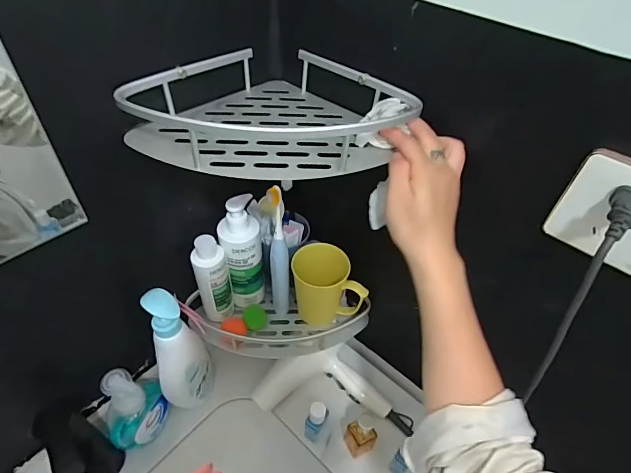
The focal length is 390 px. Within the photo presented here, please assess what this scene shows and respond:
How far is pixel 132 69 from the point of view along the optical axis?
0.386 m

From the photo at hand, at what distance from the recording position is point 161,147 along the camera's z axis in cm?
37.7

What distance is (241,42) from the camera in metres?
0.442

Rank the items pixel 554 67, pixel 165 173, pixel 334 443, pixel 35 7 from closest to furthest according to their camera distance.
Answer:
pixel 35 7 → pixel 554 67 → pixel 165 173 → pixel 334 443

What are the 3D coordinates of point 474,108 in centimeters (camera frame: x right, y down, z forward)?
(17.2, -13.9, 42.5)

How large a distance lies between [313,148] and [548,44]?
23.6 centimetres

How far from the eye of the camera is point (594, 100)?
32.8 centimetres

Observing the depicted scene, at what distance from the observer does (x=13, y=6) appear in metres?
0.283

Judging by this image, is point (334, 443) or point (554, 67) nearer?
point (554, 67)

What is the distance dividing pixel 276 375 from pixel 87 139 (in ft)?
1.450

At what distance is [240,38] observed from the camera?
0.440m

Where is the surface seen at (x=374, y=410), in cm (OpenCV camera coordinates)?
(9.4, 27.8, 62.4)

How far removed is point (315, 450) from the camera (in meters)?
0.601

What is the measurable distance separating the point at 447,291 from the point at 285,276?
287 millimetres

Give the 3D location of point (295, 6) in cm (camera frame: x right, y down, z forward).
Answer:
(-2.3, -26.2, 44.6)

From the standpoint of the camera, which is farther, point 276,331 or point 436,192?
point 276,331

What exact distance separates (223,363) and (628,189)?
610 mm

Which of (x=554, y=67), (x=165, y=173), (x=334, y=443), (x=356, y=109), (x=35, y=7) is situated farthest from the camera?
(x=334, y=443)

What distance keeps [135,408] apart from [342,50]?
21.87 inches

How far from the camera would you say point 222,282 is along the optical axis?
56.6 centimetres

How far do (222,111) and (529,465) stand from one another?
1.441ft

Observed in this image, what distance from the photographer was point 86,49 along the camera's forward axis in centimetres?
34.2

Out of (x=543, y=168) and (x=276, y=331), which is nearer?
(x=543, y=168)
